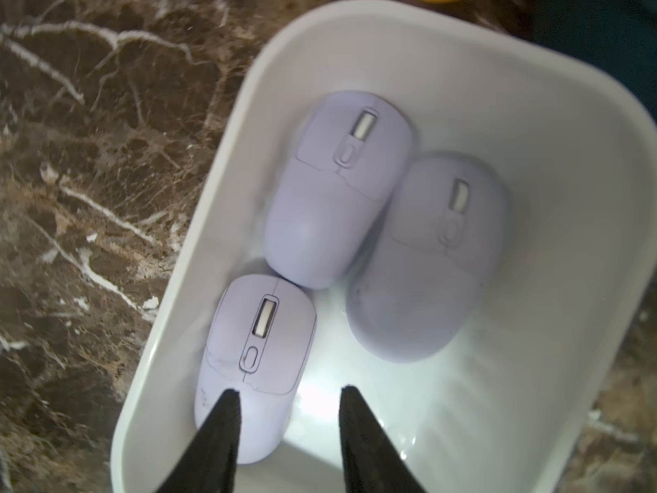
Project the fingertip-to-lavender wireless mouse near <345, 168> vector onto the approach axis: how long is it (m)? Roughly is fine. Return JSON.
=> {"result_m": 0.08}
What is the full left/right, up/down, forward/back move of the jaws toward the white storage box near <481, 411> (m)? Roughly is fine. Return JSON. Use signs: + is right and down and forward.
=> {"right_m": 0.10, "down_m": 0.05, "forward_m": 0.03}
If I want the fingers aimed exactly at the lavender wireless mouse near <345, 168>, how do I shift them without going forward (m)? Roughly is fine. Return JSON. Positive means right and down.
=> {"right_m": 0.03, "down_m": -0.06}
